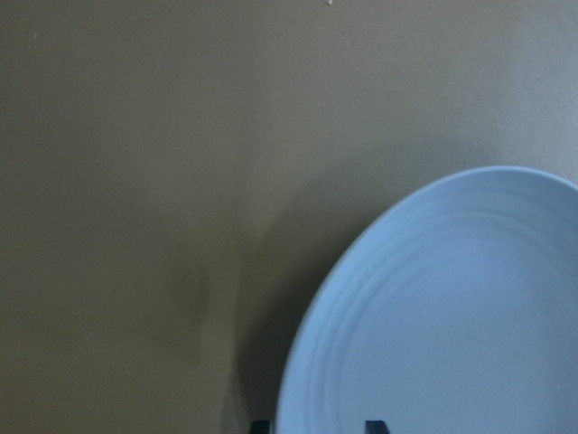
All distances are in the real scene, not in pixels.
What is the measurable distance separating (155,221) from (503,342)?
0.200 meters

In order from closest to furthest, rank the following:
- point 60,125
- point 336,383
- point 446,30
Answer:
point 60,125
point 336,383
point 446,30

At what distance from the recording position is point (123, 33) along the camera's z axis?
190 mm

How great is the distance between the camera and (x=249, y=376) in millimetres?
205

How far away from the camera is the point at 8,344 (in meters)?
0.177

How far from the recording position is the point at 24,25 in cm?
18.0

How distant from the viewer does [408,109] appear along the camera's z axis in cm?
22.8

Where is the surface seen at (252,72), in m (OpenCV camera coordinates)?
(-0.018, -0.072, 0.205)

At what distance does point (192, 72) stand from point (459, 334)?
193 millimetres

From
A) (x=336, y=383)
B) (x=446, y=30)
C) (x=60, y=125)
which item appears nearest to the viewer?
(x=60, y=125)

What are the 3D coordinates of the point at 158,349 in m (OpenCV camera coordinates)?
(-0.060, 0.060, 0.194)

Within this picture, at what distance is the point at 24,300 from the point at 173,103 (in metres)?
0.108

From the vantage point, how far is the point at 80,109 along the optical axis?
185 mm

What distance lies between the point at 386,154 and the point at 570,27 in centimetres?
15.2

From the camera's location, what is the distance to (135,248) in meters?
0.191

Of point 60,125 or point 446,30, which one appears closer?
point 60,125

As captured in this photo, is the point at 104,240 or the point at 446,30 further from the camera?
the point at 446,30

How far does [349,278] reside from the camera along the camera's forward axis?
0.204 m

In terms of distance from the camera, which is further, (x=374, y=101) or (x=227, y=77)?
(x=374, y=101)

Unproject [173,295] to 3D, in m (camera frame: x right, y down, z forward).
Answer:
(-0.054, 0.035, 0.195)

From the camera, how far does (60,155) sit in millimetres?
183

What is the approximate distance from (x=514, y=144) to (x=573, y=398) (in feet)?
0.508

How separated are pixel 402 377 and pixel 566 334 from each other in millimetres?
111
